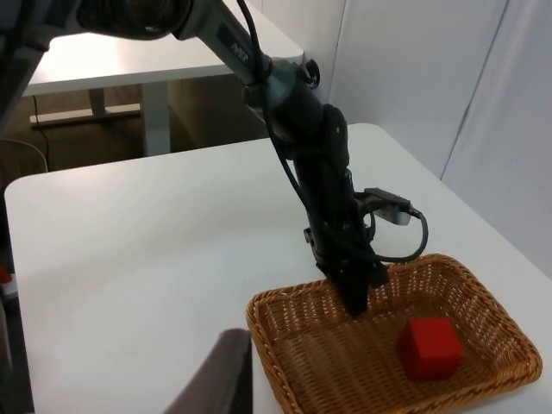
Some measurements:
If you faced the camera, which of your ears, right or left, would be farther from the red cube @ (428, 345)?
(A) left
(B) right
B
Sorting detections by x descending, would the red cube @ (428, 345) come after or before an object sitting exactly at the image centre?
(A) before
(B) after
A
